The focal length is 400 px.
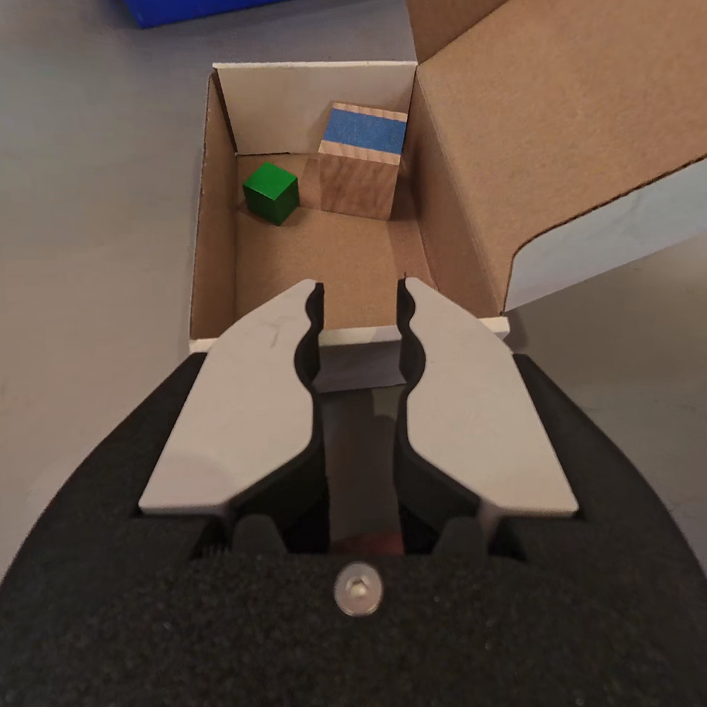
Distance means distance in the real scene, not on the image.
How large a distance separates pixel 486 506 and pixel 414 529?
10.0 cm

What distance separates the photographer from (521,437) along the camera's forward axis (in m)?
0.075

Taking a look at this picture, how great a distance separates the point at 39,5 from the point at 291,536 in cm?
41.8

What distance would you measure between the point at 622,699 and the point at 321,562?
35 millimetres

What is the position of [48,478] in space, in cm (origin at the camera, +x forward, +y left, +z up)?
(15.9, 11.5, -4.6)

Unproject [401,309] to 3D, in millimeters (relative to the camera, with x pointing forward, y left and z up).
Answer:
(118, -15, 14)

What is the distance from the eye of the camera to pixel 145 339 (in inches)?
7.19

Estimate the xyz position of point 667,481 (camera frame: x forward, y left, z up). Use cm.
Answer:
(16.6, -13.0, -5.2)

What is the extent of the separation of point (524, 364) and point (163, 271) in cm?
17.6

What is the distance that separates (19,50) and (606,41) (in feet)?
1.186

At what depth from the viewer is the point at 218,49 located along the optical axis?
0.890 ft

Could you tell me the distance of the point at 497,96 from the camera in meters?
0.152

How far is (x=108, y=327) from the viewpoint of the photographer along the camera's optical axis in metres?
0.184

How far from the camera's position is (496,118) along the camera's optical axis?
149 mm

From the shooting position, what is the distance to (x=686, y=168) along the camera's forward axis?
0.292ft

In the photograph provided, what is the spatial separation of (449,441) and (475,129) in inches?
5.50

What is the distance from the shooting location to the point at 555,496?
0.066m

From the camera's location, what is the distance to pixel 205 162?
0.541ft
